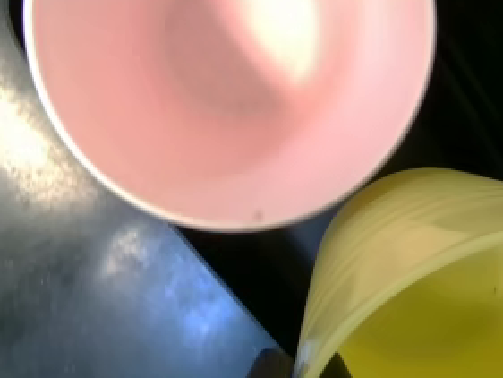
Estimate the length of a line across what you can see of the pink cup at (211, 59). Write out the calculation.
Physical size ~ 7.6 cm
Edge pixels: (31, 59), (430, 59)
Size in pixels = 430 - 31 = 399 px
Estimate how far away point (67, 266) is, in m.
0.207
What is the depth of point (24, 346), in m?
0.213
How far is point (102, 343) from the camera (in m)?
0.216
